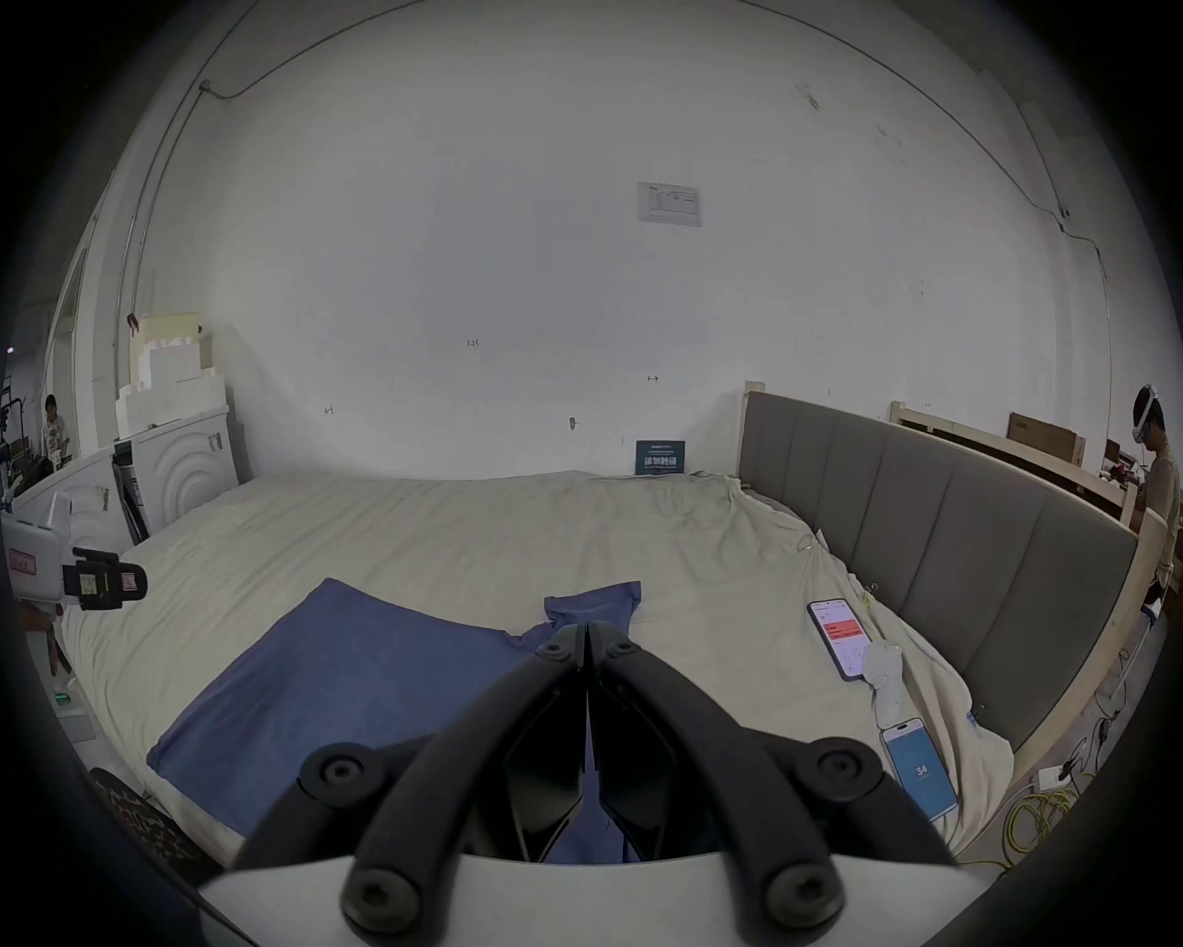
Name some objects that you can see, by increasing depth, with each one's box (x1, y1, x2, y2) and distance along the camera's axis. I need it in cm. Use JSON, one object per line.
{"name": "smartphone", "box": [808, 599, 870, 681], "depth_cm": 40.0}
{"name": "white wall switch panel", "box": [638, 182, 701, 227], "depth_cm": 95.3}
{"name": "small dark sign", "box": [635, 441, 685, 475], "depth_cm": 122.6}

